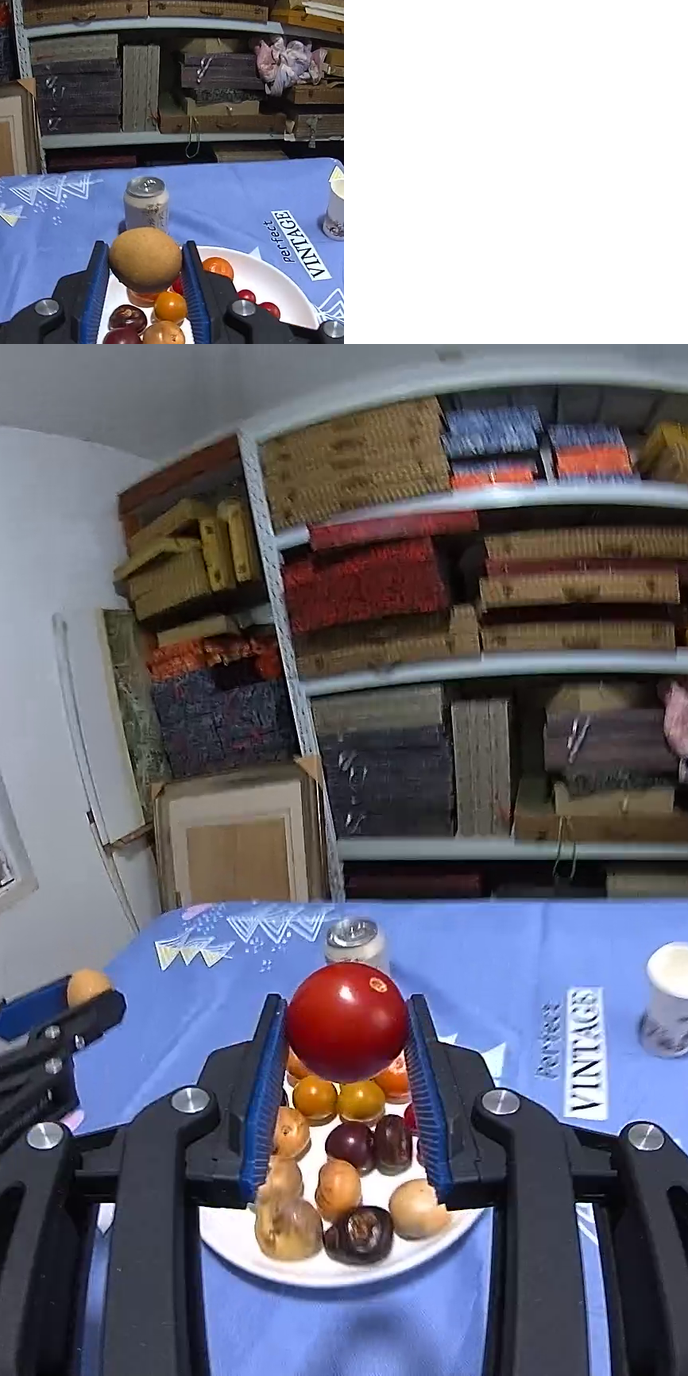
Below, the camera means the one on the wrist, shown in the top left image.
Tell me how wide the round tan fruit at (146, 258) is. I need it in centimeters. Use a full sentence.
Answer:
The span of the round tan fruit at (146, 258) from edge to edge is 3.0 cm.
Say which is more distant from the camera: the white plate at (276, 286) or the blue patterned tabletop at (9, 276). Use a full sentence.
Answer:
Between the white plate at (276, 286) and the blue patterned tabletop at (9, 276), the greater distance from the camera belongs to the blue patterned tabletop.
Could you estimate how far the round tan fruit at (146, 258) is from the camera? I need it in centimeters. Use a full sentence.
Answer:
From where the picture was taken, the round tan fruit at (146, 258) is about 11.2 cm away.
